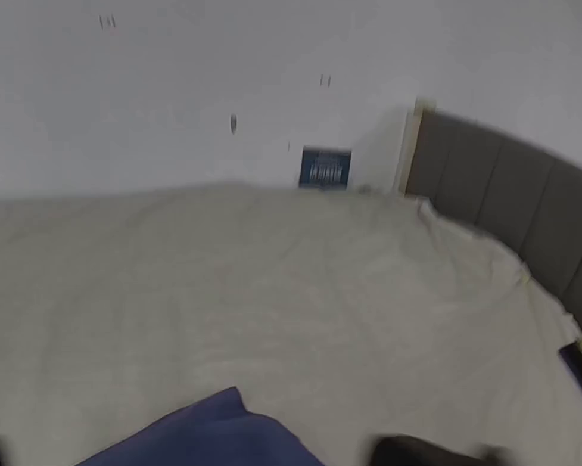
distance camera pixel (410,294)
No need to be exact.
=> 55 centimeters
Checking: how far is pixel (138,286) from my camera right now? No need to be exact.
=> 44 centimeters
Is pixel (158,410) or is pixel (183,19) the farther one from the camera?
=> pixel (183,19)
